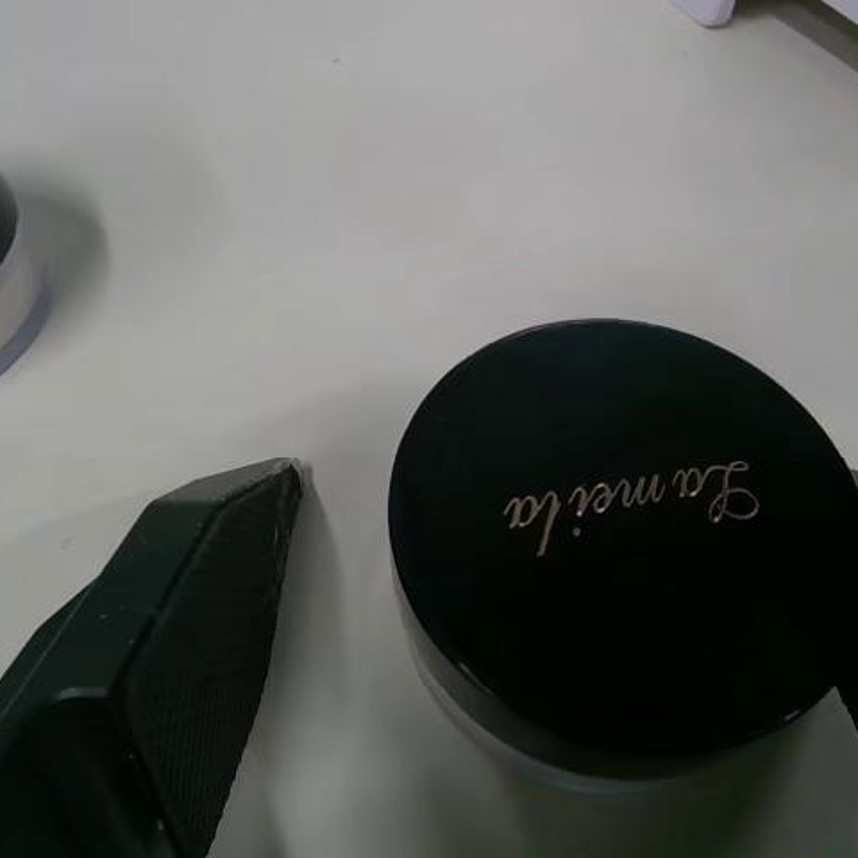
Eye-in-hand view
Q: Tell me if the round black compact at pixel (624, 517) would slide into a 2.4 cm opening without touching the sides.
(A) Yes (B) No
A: B
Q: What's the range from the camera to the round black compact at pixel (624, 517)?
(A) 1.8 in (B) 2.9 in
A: B
